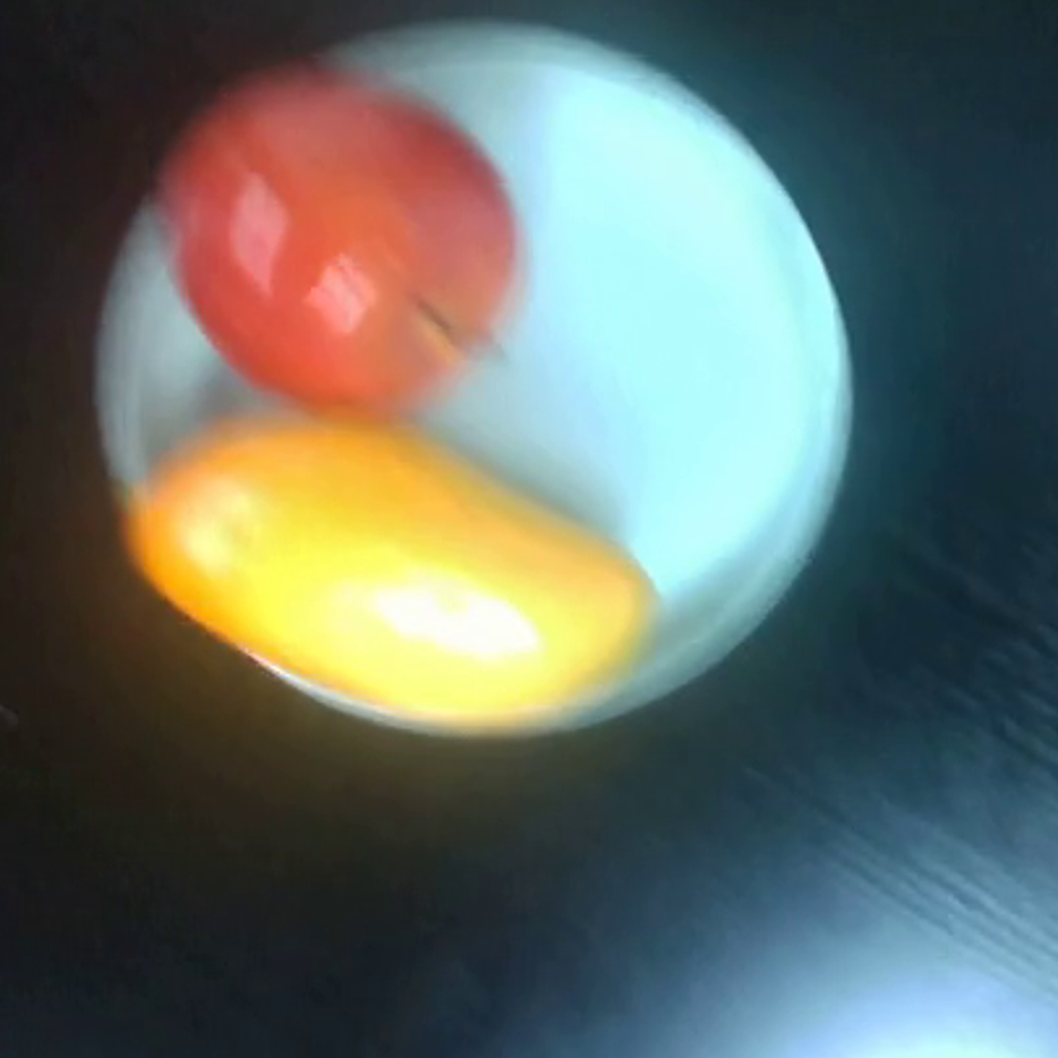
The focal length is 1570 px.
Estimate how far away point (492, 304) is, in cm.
38.4
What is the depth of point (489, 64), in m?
0.394
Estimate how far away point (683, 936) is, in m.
0.373
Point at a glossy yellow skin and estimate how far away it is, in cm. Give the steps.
Pixel: (343, 549)
Opposite edges: (163, 470), (617, 671)
Span in the image = √((617 − 163)² + (671 − 470)²) = 497 px
Actual span ≈ 11.1 cm
Depth = focal length × actual span / span in the image = 1570 × 11.1 / 497 = 35.1 cm
